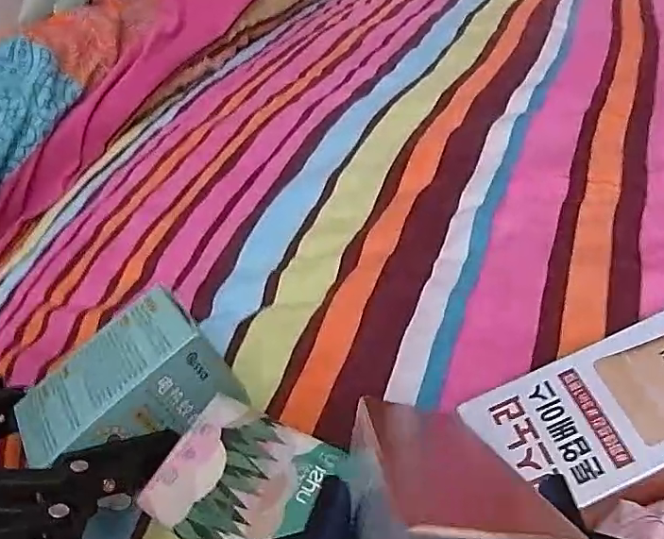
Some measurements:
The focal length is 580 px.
Q1. Tell me which of the spot seen at (255,489) and the white carton seen at (623,412) sits nearer to the lens.
A1. the white carton

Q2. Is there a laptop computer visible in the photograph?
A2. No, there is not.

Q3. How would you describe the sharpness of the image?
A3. Somewhat soft and slightly blurred.

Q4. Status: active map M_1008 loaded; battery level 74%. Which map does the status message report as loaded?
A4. M_1008

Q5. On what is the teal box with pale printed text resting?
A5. The teal box is resting on the striped fabric.

